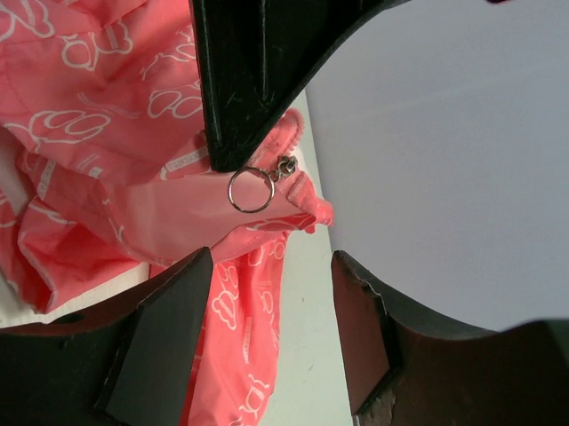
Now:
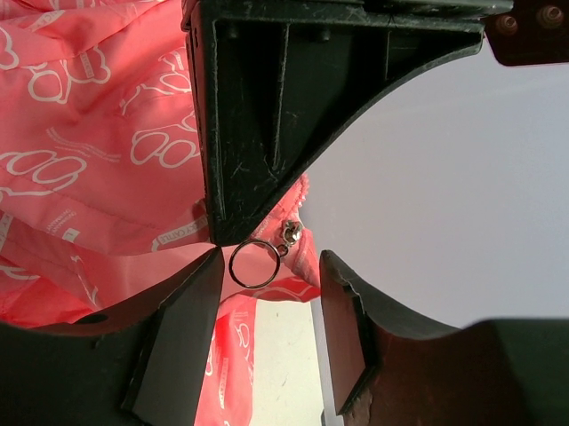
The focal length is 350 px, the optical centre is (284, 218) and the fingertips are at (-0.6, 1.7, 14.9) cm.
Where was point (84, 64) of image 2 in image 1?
[109, 36]
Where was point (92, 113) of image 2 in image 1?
[117, 80]
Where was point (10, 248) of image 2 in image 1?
[51, 195]
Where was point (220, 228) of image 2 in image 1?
[217, 154]
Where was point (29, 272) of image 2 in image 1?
[67, 217]
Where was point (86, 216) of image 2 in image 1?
[108, 158]
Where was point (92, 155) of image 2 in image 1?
[115, 113]
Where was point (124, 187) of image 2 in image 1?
[141, 137]
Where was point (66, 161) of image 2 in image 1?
[93, 118]
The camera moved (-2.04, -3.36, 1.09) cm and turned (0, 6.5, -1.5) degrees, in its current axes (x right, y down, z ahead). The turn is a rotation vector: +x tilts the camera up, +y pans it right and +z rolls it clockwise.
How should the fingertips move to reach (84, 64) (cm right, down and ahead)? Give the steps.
Match in image 1: (109, 36)
Lens distortion: small
Without the rotation = (109, 36) rotated by (0, -6.5, 1.5) degrees = (61, 19)
Parallax in y = 19 - 64 = -45 px
Pixels from centre = 19 - 218 = -199 px
Depth = (focal length * move down - pixels from centre * move ahead) / parallax = (350 * (-3.36) - (-199) * 1.09) / (-45) = (-1176 - (-216.91)) / (-45) = -959.09 / (-45) = 21.3 cm
Right of the camera ≈ -12.4 cm
Down from the camera ≈ -9.6 cm
Offset = (right, down, depth) - fingertips = (-12.4, -9.6, 21.3) - (-0.6, 1.7, 14.9) = (-11.8, -11.3, 6.4) cm
Would closing now pinch that exact spot? no
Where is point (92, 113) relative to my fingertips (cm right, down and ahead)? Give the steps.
Match in image 1: (117, 80)
Lens distortion: small
Without the rotation = (117, 80) rotated by (0, -6.5, 1.5) degrees = (69, 66)
Parallax in y = 66 - 113 = -47 px
Pixels from centre = 66 - 218 = -152 px
Depth = (focal length * move down - pixels from centre * move ahead) / parallax = (350 * (-3.36) - (-152) * 1.09) / (-47) = (-1176 - (-165.68)) / (-47) = -1010.32 / (-47) = 21.5 cm
Right of the camera ≈ -12.0 cm
Down from the camera ≈ -6.6 cm
Offset = (right, down, depth) - fingertips = (-12.0, -6.6, 21.5) - (-0.6, 1.7, 14.9) = (-11.4, -8.3, 6.6) cm
Would closing now pinch that exact spot? no
